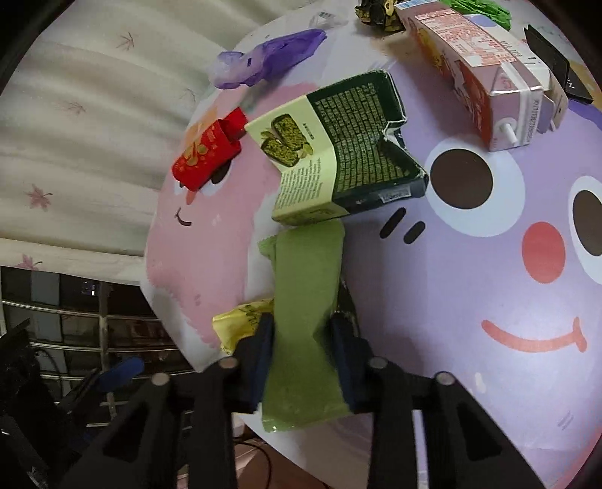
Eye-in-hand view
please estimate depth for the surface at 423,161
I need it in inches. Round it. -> About 5 inches
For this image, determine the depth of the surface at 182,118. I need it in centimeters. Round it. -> About 38 centimeters
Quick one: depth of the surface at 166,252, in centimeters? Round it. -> About 31 centimeters
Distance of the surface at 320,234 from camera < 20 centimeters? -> Yes
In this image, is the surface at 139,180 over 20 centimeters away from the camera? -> Yes
